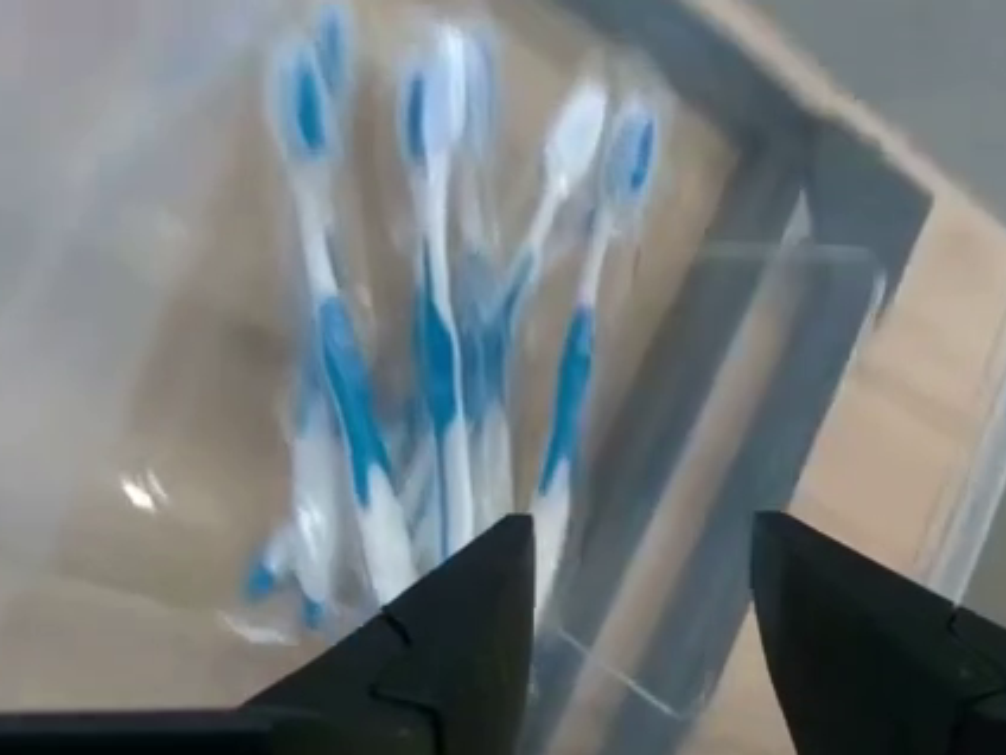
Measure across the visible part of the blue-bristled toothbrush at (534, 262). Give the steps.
Real span ≈ 13.6 cm
Endpoints: (479, 489), (578, 85)
Apparent span = √((578 − 479)² + (489 − 85)²) = 416 px
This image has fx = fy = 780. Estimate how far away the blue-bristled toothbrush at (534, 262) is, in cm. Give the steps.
Depth = focal length × real span ÷ apparent span = 780 × 13.6 ÷ 416 = 25.5 cm
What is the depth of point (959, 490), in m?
0.366
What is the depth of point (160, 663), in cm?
23.1
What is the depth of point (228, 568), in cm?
23.5
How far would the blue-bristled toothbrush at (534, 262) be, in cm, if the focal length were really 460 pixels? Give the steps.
Depth = focal length × real span ÷ apparent span = 460 × 13.6 ÷ 416 = 15.0 cm
